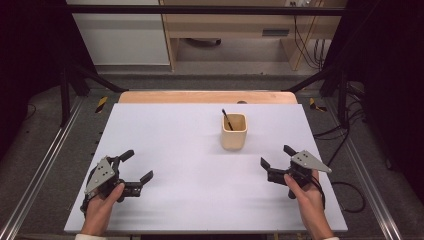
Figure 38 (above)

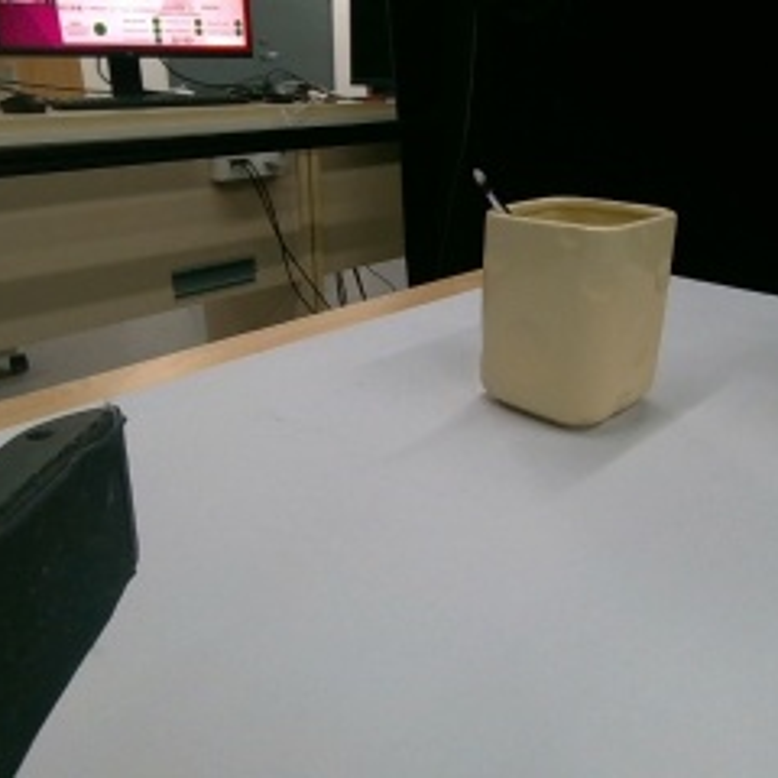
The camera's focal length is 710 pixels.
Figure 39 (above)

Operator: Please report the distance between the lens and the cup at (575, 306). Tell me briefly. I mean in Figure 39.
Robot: Roughly 34.8 cm from the viewpoint.
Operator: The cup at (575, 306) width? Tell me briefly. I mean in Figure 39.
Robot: The cup at (575, 306): about 9.5 cm.
